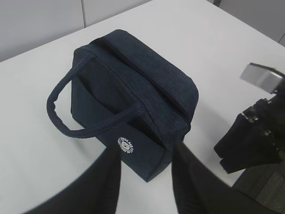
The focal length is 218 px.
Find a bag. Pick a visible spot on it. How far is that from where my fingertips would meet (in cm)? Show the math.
Where the fingertips would meet: at (147, 164), depth ≈ 12.0 cm
Bag: at (134, 89), depth ≈ 31.1 cm
Ahead = object depth − fingertip depth = 31.1 − 12.0 = 19.1 cm
Right of the fingertips ≈ -1.5 cm
Down from the fingertips ≈ -5.0 cm
Distance = √(ahead² + right² + down²) = √(19.1² + (-1.5)² + (-5.0)²) = 19.8 cm
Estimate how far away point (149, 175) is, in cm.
39.5
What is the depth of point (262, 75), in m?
0.297
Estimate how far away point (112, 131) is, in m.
0.382
